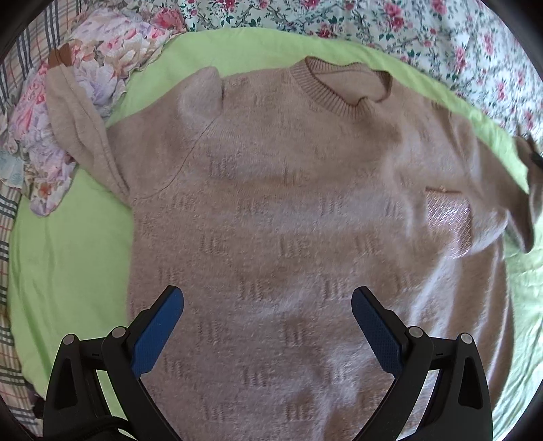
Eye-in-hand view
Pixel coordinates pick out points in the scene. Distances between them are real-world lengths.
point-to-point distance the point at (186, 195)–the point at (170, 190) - 2 cm.
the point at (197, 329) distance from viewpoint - 14 cm.
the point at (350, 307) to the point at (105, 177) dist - 27 cm.
